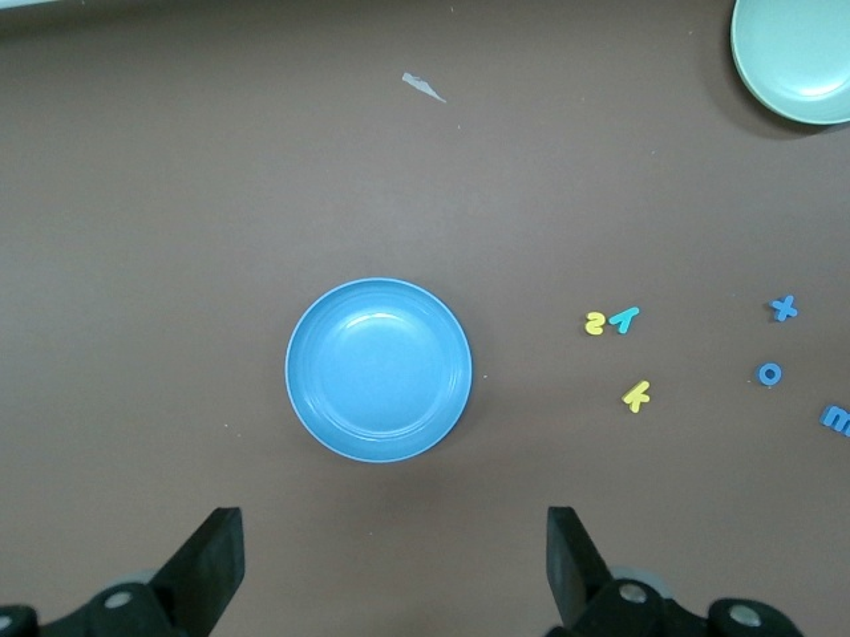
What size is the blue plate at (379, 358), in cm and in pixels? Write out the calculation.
Real size ≈ 19.6 cm
Opposite edges: (286, 370), (470, 370)
Apparent size = 470 - 286 = 184 px
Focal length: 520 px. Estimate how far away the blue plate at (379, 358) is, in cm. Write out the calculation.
Depth = focal length * real size / apparent size = 520 * 19.6 / 184 = 55.4 cm
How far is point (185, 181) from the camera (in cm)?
55.9
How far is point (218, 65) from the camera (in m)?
0.554
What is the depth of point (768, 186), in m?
0.559
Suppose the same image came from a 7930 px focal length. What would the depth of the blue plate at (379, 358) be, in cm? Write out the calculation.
Depth = focal length * real size / apparent size = 7930 * 19.6 / 184 = 844.7 cm
